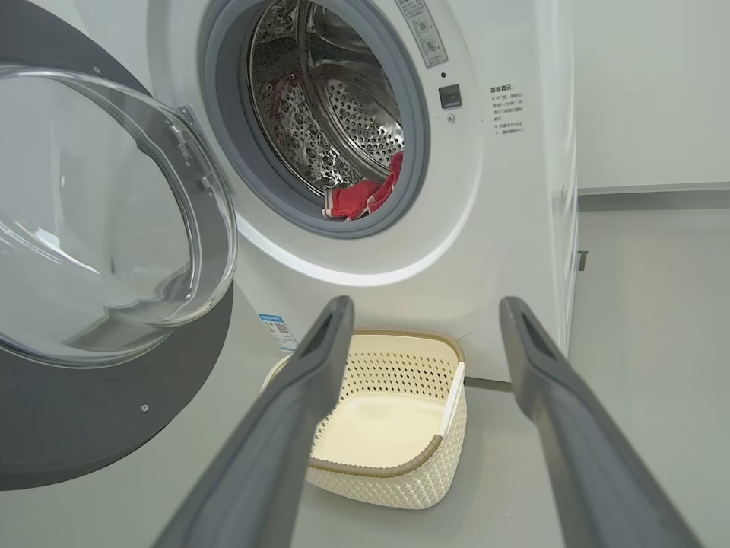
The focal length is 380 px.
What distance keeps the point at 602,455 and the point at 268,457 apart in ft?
0.195

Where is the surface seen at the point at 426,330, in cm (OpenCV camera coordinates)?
(9.8, 8.9, 57.9)

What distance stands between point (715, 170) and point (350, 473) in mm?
967

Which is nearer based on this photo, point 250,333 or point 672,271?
point 672,271

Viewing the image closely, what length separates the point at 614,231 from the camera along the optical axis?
846 mm

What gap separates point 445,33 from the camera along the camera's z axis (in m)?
0.367

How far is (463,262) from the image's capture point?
1.562 ft

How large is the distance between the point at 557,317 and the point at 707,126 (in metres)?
0.644

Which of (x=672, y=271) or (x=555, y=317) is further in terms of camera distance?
(x=672, y=271)

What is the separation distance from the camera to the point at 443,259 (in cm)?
48.9

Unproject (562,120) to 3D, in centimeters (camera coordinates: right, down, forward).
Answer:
(24.2, -18.9, 44.2)

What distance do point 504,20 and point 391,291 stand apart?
35.4 centimetres

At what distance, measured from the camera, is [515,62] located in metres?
0.338

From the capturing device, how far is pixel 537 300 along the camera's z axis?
0.452 meters

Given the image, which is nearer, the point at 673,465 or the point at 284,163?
the point at 673,465

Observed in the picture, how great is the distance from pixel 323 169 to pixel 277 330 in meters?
0.337

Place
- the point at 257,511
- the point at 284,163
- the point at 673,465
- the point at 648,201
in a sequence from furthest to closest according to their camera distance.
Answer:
the point at 648,201 > the point at 284,163 > the point at 673,465 > the point at 257,511

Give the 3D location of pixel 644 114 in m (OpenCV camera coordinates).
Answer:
(0.604, -0.350, 0.753)

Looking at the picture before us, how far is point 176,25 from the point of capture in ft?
1.597

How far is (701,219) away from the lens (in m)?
0.768

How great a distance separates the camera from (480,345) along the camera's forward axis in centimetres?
54.5

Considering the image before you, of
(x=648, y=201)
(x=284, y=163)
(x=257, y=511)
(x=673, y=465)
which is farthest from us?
(x=648, y=201)

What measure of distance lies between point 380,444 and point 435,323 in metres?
0.215
